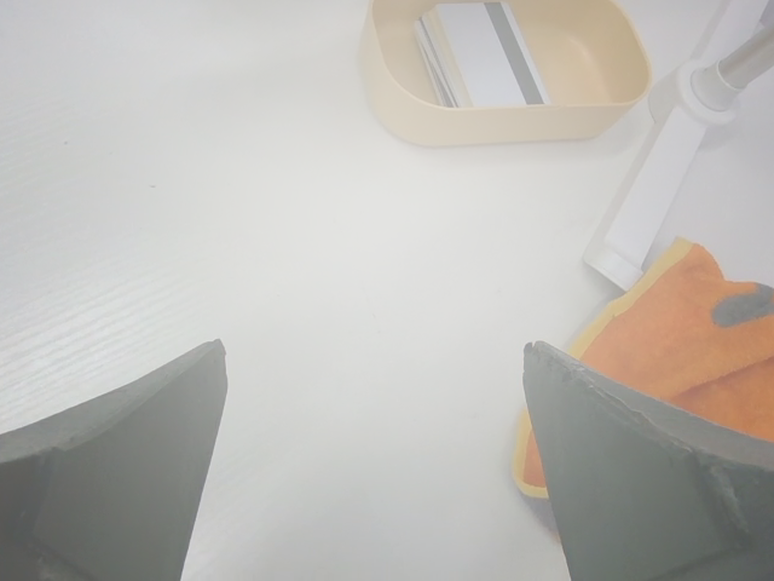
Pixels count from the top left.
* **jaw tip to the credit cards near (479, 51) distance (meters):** 0.250
